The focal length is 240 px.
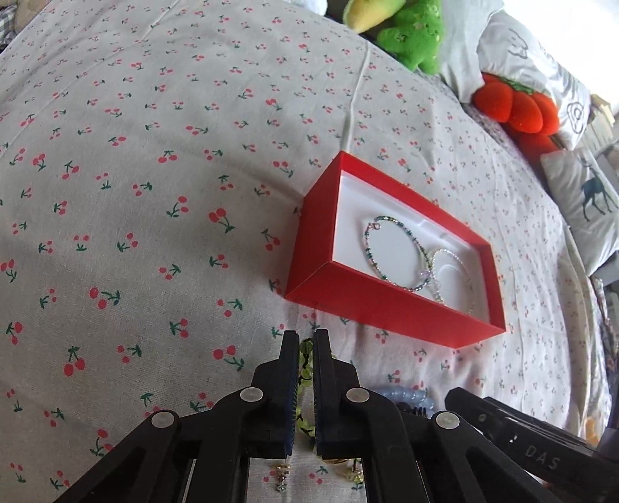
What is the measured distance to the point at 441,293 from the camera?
20.9 cm

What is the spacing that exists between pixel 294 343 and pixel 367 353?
0.10 m

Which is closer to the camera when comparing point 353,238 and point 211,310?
point 211,310

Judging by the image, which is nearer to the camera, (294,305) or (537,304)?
(294,305)

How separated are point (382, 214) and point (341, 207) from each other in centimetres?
3.7

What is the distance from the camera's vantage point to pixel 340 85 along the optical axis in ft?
1.07

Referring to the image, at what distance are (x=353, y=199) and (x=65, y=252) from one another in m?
0.20

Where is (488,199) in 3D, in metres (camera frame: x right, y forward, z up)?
(0.302, 0.407, 0.103)

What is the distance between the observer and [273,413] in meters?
0.07

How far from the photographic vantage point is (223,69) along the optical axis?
9.74 inches

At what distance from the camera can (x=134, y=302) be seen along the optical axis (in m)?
0.14

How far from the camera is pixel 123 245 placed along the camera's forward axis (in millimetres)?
144

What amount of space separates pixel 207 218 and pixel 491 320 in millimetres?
242

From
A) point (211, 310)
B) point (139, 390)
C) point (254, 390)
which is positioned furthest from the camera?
point (211, 310)

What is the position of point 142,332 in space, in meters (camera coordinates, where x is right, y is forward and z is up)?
(-0.091, 0.133, -0.039)

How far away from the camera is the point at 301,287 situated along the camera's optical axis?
16.7 centimetres

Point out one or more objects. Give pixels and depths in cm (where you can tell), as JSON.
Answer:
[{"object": "red box", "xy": [371, 305], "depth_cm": 17.6}, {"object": "yellow-green beaded bracelet", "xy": [305, 357]}, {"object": "small earring", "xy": [282, 478], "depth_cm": 12.9}]

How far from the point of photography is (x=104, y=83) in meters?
0.18
